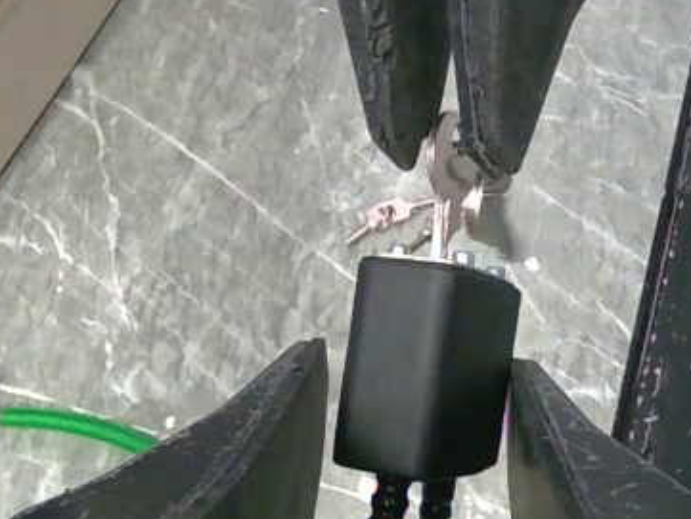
The estimated width of the small black-cased padlock at 437,309 is 1.0 in.
